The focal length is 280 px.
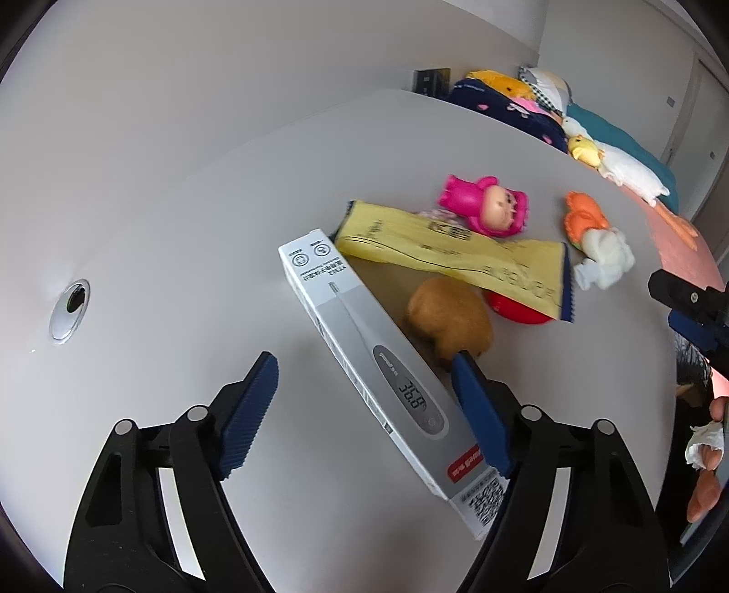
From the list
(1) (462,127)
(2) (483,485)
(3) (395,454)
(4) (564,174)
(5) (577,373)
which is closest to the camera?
(2) (483,485)

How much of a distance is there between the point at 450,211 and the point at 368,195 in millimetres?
66

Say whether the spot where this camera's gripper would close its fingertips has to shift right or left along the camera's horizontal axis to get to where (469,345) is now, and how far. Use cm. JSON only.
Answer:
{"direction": "right", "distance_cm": 4.6}

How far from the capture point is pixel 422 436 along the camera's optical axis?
3.65 inches

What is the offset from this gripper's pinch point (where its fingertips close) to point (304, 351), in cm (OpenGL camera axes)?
(-3.1, 0.5, -0.6)

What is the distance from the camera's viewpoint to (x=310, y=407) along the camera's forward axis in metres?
0.12

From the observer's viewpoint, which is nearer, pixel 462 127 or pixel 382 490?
pixel 382 490

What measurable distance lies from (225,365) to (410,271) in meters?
0.12

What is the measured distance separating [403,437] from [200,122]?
0.978ft

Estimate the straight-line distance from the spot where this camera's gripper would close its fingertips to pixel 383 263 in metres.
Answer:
0.07

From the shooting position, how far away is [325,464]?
10.5 cm

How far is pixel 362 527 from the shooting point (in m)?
0.09

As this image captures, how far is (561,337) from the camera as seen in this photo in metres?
0.14

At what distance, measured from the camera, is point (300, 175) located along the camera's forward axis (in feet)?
0.74

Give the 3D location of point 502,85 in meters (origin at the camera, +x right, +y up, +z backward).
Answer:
(0.360, 0.549, -0.531)

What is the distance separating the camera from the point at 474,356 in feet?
0.40

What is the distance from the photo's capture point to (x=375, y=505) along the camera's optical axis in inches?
3.74

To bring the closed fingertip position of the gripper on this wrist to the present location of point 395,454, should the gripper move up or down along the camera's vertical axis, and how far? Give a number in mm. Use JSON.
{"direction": "down", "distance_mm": 38}

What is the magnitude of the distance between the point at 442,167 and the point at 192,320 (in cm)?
24.5

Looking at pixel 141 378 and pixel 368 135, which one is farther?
pixel 368 135

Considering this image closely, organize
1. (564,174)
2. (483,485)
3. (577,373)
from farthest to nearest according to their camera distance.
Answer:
(564,174) > (577,373) > (483,485)

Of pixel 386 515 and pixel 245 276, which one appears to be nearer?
pixel 386 515

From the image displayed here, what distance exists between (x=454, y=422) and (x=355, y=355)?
0.155 feet

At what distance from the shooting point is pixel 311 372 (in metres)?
0.13

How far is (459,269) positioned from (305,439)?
4.24 inches

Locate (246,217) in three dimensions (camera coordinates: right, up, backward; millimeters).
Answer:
(-91, 56, -193)

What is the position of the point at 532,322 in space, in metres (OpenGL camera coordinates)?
(0.094, -0.018, -0.140)
